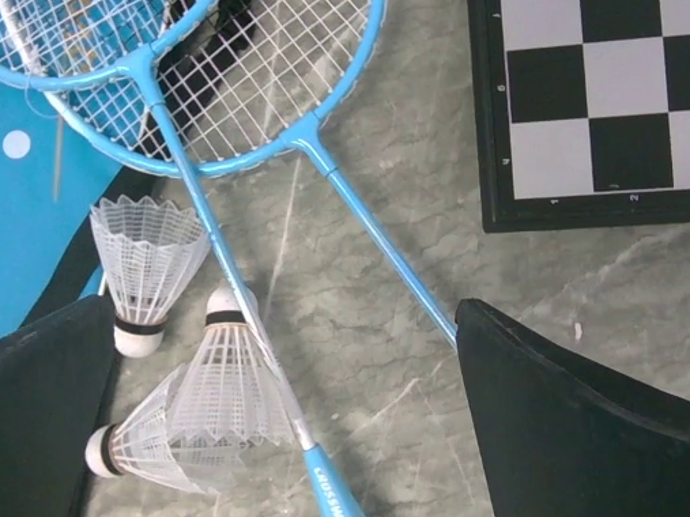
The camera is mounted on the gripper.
Prompt: In photo terms, if a rope tied to the white shuttlecock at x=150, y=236 is pulled rightwards, does the white shuttlecock move away from the centre or toward the centre?
Response: toward the centre

Prompt: Is the strip of image to the left of the white shuttlecock wider than the strip to its right?
Response: no

